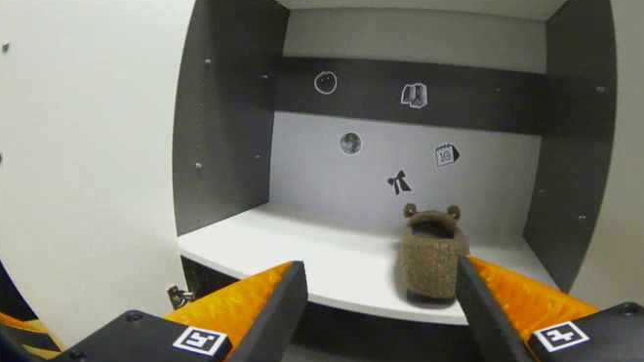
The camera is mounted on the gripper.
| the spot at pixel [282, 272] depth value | 149 millimeters. |
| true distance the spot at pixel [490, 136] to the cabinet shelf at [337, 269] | 332 millimeters. |
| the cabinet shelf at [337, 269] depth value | 374 millimeters. |
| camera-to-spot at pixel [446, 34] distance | 432 millimeters. |
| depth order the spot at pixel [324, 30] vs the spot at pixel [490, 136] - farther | The spot at pixel [324, 30]. |
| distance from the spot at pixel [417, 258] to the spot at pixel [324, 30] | 469 millimeters. |
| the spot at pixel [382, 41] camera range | 476 millimeters. |
